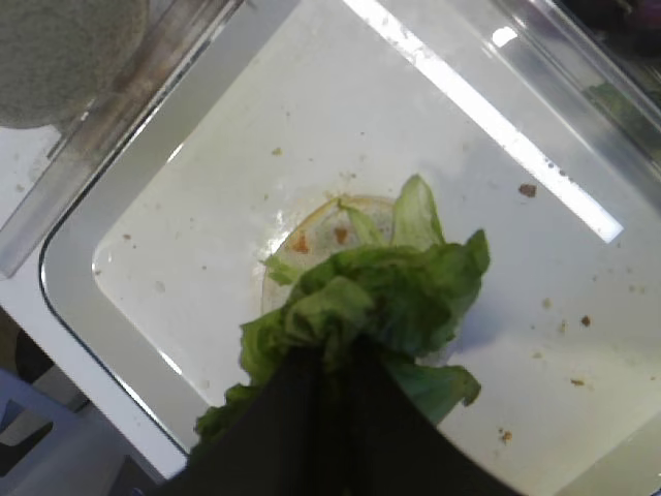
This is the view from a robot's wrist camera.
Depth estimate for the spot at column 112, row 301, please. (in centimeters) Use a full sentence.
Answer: From the lens, the spot at column 112, row 301 is about 25.6cm away.
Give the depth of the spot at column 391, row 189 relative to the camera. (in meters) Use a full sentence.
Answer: From the viewpoint of this photo, the spot at column 391, row 189 is 0.224m away.
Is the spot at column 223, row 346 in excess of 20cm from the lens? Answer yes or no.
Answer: yes
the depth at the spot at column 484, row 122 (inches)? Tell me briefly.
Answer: The depth of the spot at column 484, row 122 is 8.5in.
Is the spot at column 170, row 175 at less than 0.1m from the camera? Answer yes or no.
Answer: no
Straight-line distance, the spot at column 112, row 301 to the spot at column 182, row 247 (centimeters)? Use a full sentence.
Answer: distance from the spot at column 112, row 301 to the spot at column 182, row 247 is roughly 4.8cm
